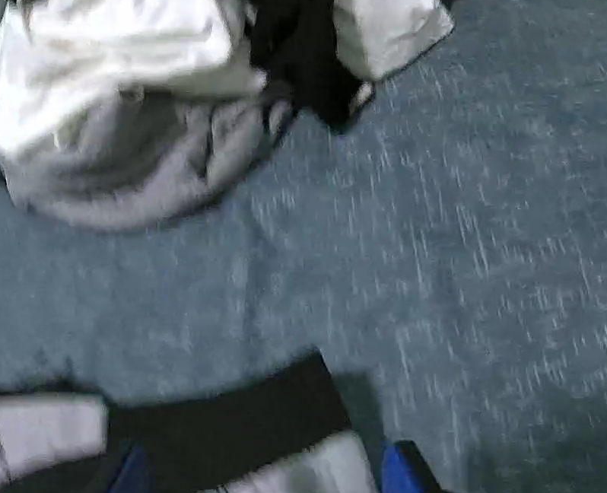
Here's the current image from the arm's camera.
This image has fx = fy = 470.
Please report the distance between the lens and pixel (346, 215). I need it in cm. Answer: 27.9
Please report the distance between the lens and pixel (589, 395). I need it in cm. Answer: 17.7
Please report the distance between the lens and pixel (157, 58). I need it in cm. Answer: 29.4
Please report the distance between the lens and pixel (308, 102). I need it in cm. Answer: 33.0
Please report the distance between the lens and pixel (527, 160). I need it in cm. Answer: 26.1
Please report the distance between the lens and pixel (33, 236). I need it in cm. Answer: 38.0
